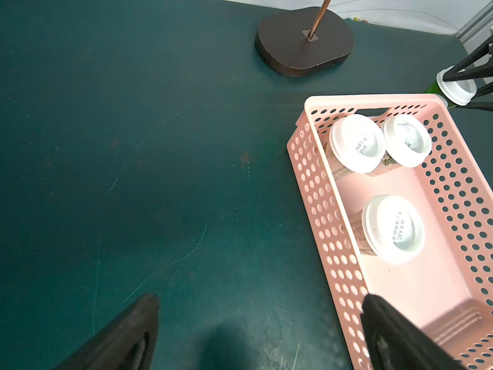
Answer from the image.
Coming at the white-lidded yogurt cup seen at (389, 232) from the side nearest the gripper: is that from the left or right in the image? left
For a loop over y counting down from height-1 in top-left-origin pixel coordinates, which is reached first, the white-lidded yogurt cup seen at (389, 232) or the yogurt lid seen at (408, 139)? the white-lidded yogurt cup
